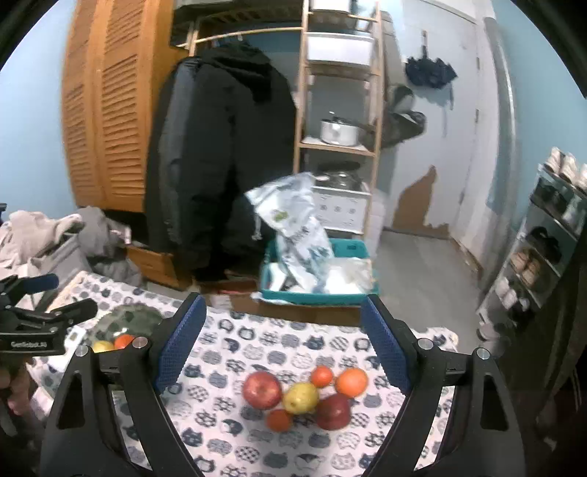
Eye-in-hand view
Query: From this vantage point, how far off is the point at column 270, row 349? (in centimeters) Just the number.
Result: 43.8
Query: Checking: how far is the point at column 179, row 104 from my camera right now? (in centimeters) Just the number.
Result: 56.6
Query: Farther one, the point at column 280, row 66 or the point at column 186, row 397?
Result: point at column 280, row 66
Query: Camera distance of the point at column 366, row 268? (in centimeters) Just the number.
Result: 58.5
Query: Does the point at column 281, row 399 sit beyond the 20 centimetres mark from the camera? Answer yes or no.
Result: Yes
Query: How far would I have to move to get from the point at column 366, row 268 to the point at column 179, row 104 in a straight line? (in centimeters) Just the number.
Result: 74.4
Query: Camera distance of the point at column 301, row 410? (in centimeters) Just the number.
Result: 28.8
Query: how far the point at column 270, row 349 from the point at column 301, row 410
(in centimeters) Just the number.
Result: 16.7
